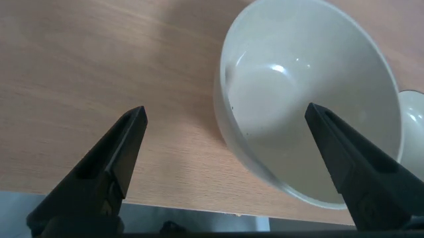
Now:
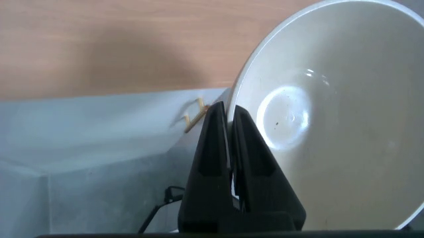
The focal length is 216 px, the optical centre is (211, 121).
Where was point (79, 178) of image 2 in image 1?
hidden
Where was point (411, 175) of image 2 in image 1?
out of view
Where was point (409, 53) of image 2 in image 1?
out of view
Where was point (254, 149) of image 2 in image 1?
on the gripper
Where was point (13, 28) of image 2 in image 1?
out of view
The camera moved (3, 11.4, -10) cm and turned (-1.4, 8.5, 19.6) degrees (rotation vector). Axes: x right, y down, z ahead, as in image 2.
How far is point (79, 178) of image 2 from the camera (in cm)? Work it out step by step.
In image 1: hidden, so can't triangulate
Depth ~ 82.7 cm
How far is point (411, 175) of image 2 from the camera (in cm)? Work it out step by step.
In image 1: out of view, so can't triangulate
Depth ~ 13.8 cm
